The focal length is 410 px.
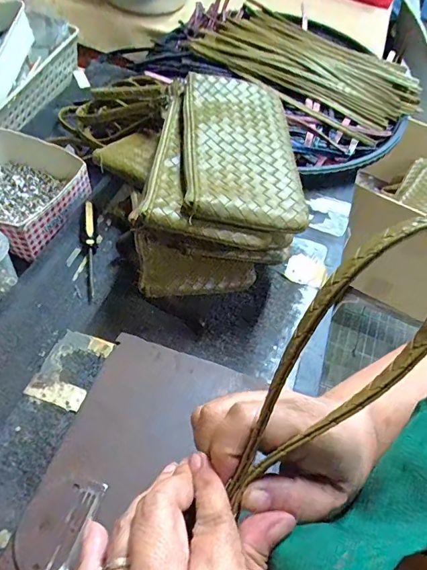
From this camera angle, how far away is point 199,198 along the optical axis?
33.1 cm

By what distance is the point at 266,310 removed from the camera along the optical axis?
0.442 metres

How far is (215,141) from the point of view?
390mm

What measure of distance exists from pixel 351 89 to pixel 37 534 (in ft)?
2.331

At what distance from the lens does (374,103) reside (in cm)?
67.3

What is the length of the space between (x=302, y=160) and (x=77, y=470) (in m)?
0.491

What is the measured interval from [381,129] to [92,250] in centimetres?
49.2

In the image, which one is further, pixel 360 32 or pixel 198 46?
pixel 360 32

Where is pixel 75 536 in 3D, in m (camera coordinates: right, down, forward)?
(-0.087, 0.159, 0.261)

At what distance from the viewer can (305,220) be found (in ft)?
1.170

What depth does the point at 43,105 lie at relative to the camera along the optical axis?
0.656m

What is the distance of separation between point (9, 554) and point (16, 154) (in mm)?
461

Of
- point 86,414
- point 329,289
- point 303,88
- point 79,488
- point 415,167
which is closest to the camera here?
point 329,289

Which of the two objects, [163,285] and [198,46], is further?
[198,46]

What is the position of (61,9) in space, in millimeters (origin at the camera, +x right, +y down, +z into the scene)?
(-302, -547, 818)

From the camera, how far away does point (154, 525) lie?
0.157 m

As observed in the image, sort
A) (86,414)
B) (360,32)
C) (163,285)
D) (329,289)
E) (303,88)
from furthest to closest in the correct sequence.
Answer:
(360,32) → (303,88) → (163,285) → (86,414) → (329,289)

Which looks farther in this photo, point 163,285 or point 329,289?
point 163,285

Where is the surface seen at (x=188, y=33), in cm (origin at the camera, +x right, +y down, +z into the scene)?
(-4.5, -45.7, 74.9)

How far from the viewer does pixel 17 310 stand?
416mm

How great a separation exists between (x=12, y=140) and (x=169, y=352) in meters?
0.374

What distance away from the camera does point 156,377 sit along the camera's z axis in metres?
0.333

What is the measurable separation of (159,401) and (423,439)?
0.189 metres
